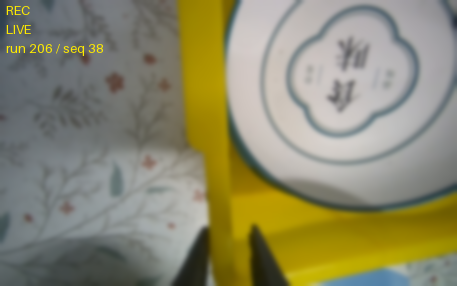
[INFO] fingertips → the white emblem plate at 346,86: 14.0 cm
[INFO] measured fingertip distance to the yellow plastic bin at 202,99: 7.3 cm
